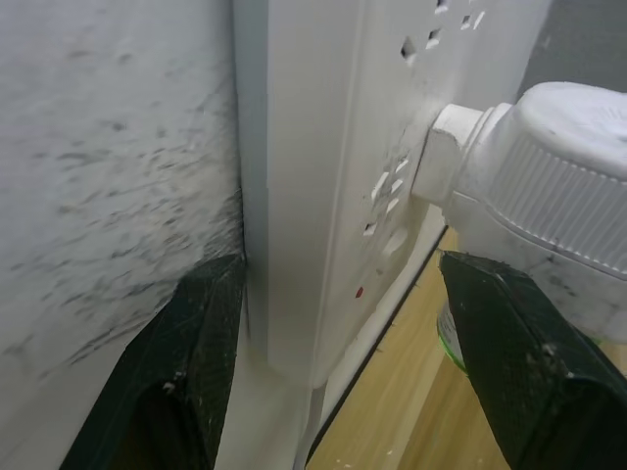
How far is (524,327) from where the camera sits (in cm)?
6.4

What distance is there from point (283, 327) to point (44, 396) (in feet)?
0.185

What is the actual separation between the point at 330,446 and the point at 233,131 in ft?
0.848

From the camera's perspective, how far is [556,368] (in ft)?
0.188

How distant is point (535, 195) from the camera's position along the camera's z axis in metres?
0.083

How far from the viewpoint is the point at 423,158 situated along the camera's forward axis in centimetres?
11.6

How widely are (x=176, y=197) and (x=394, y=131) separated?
0.050 m

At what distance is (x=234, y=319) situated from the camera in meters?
0.081

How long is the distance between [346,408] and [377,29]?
28.7 cm

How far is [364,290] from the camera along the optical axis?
4.88 inches

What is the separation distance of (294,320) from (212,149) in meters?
0.051

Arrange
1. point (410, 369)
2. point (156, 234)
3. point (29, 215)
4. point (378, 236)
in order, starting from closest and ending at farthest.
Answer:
point (29, 215) < point (156, 234) < point (378, 236) < point (410, 369)

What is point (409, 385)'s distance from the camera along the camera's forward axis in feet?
1.048

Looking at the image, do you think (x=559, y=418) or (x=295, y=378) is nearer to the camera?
(x=559, y=418)

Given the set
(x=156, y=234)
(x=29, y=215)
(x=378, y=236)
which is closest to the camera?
(x=29, y=215)

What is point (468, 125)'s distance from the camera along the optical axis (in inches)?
4.19

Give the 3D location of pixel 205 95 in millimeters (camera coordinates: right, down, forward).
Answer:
(-20, -26, 71)

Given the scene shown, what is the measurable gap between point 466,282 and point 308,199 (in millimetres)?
38

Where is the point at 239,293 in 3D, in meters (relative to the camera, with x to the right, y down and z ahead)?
(-0.016, 0.013, 0.084)

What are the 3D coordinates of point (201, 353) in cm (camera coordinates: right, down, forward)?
(-1.9, 2.0, 6.4)

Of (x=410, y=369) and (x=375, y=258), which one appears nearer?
(x=375, y=258)

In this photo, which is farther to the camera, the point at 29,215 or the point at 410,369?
the point at 410,369

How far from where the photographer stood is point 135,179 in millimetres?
67
